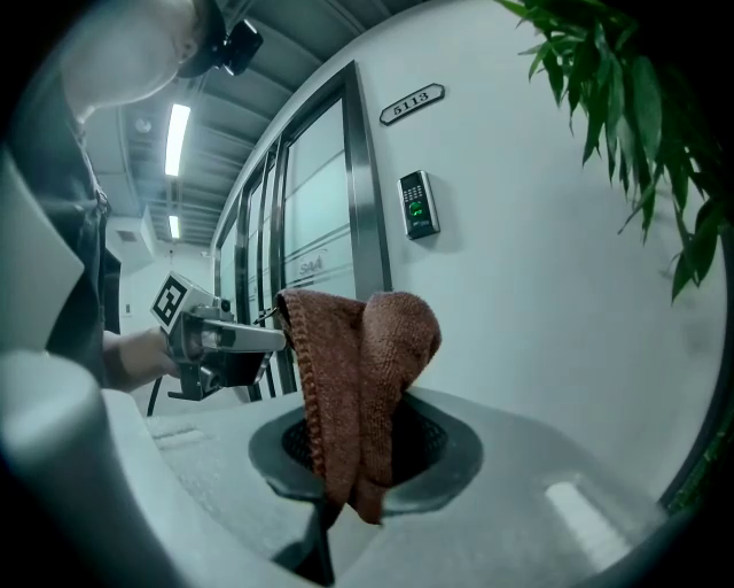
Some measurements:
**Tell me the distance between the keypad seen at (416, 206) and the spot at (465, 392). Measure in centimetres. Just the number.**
49.1

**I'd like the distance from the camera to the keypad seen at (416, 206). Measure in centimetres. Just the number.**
42.0

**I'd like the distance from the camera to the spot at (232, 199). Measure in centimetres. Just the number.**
221.9

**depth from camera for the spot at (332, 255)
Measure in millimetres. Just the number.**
771

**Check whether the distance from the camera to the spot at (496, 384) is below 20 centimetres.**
no

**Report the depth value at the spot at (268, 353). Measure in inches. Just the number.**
7.8

